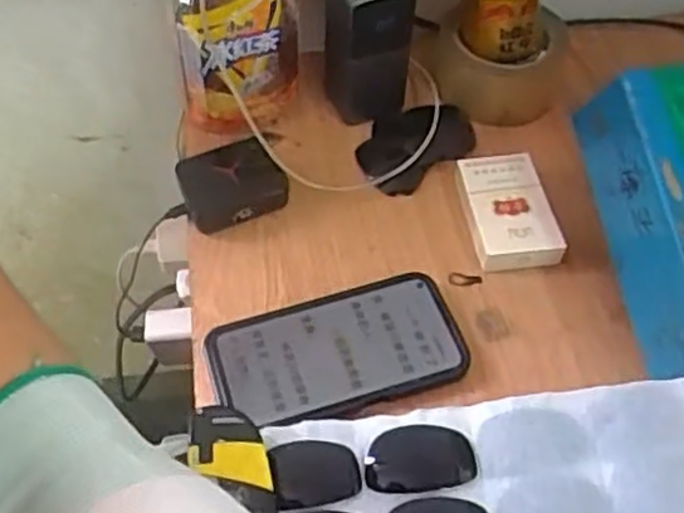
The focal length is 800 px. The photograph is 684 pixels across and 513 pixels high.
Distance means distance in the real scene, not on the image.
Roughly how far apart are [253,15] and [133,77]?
221 mm

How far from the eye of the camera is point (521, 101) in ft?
2.17

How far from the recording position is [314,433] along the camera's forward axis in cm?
42.5

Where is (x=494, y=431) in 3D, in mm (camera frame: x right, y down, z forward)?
(77, 89, 432)

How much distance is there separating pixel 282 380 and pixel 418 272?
127 mm

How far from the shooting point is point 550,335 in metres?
0.57

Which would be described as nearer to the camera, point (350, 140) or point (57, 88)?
point (350, 140)

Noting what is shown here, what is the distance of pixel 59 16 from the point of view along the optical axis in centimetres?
64.2

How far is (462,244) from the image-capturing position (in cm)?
58.9

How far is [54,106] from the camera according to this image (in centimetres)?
75.1

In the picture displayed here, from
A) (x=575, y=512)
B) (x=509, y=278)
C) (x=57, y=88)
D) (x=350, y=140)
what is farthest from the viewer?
(x=57, y=88)

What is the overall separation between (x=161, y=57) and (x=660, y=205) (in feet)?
1.44

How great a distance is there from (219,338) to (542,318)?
22.3 centimetres

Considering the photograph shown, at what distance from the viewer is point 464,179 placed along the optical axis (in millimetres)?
611

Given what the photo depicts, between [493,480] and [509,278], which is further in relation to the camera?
[509,278]

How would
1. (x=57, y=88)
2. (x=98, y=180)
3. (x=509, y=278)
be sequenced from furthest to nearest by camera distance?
(x=98, y=180)
(x=57, y=88)
(x=509, y=278)

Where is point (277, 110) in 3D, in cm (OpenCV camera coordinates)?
(-5.4, -12.1, 65.0)

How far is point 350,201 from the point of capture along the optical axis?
0.61m

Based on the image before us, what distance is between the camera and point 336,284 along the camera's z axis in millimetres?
574

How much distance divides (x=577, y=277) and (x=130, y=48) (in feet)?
1.38

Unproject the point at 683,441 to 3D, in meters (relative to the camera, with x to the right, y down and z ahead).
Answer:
(0.169, 0.091, 0.429)

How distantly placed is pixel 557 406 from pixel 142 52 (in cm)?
47.0

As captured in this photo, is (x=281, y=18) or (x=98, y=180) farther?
(x=98, y=180)
